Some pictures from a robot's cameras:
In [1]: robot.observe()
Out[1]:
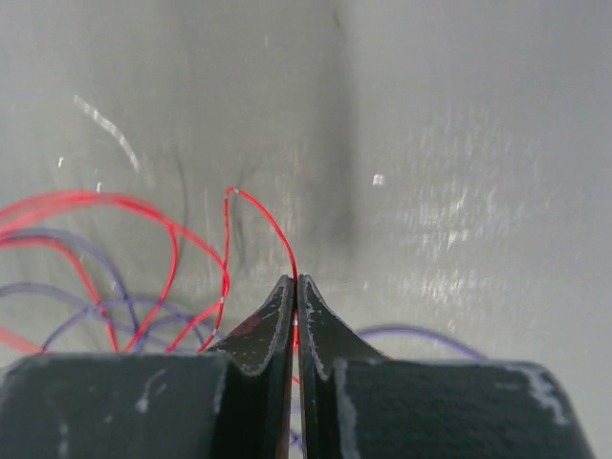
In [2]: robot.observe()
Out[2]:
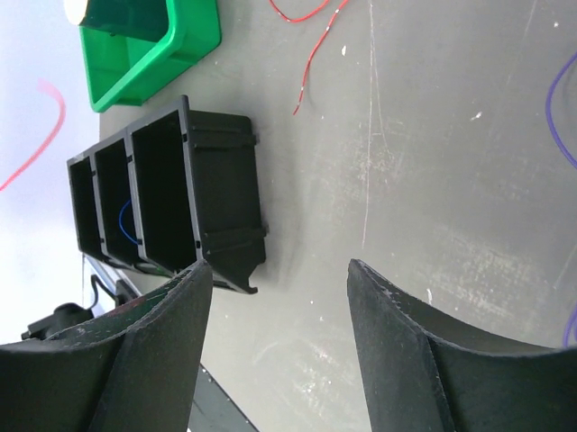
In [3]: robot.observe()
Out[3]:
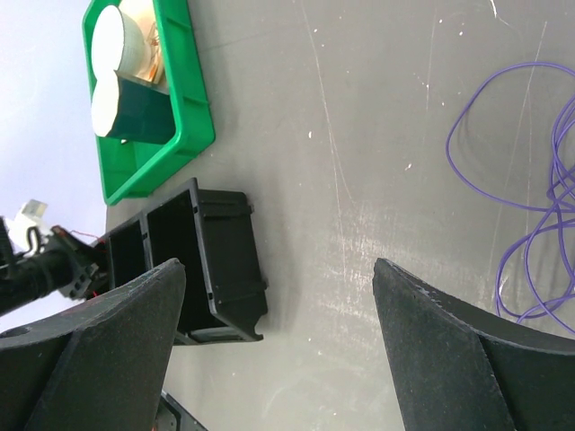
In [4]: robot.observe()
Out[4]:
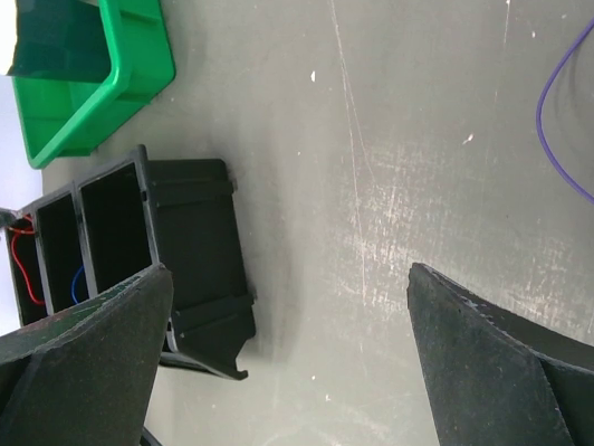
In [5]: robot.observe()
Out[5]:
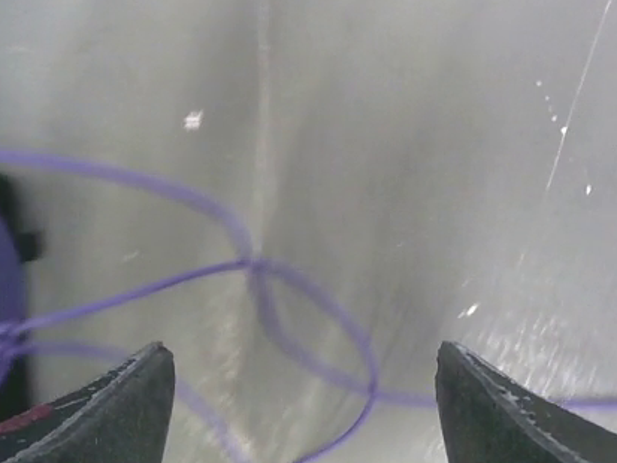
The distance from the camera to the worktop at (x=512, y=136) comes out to 19 cm.
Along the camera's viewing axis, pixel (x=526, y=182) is 19 cm out.
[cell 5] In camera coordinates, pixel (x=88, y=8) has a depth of 21 cm.
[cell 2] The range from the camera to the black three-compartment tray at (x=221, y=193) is 31 cm.
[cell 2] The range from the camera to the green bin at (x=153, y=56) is 35 cm.
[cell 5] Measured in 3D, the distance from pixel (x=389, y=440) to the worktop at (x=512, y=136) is 11 cm.
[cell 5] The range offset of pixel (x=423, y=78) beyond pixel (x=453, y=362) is 7 cm.
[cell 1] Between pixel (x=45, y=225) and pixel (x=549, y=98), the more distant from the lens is pixel (x=45, y=225).
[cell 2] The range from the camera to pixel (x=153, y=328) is 8 cm.
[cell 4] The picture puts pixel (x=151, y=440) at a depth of 51 cm.
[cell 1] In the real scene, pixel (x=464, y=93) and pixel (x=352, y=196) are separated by 6 cm, point to point.
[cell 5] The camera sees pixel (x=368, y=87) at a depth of 20 cm.
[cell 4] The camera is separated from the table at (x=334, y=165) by 28 cm.
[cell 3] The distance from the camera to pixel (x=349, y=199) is 33 cm.
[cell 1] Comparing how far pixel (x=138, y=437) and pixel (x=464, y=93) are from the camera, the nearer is pixel (x=138, y=437).
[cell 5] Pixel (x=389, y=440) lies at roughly 19 cm from the camera.
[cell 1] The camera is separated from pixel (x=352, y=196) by 16 cm.
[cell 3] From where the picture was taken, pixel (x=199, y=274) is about 46 cm away.
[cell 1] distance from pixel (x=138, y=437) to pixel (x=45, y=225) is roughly 20 cm
